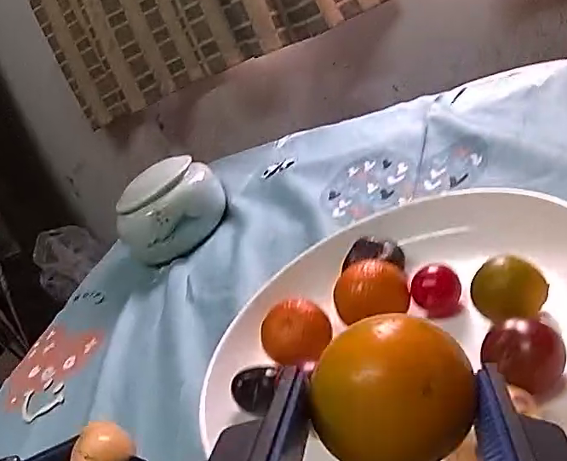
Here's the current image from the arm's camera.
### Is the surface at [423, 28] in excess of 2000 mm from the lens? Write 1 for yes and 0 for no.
0

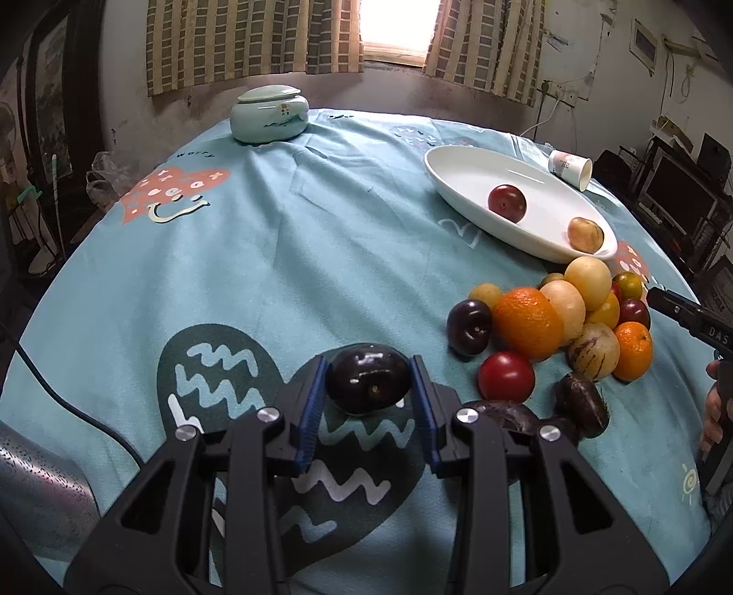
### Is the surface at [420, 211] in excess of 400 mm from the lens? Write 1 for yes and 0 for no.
0

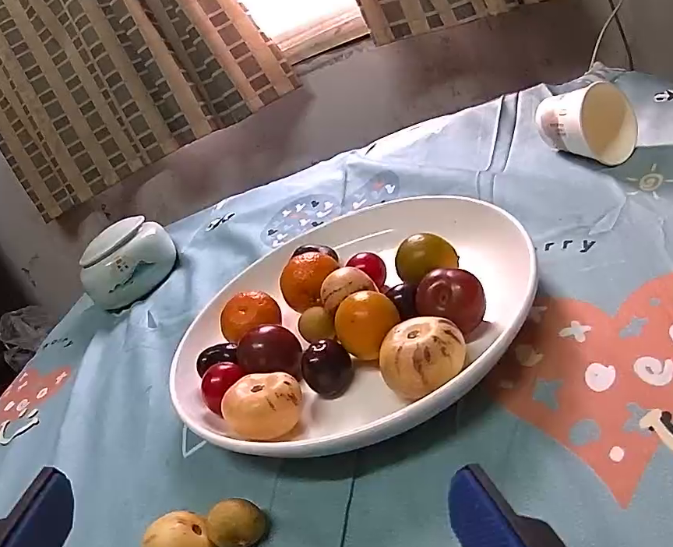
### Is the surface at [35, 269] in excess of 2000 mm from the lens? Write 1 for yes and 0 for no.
0

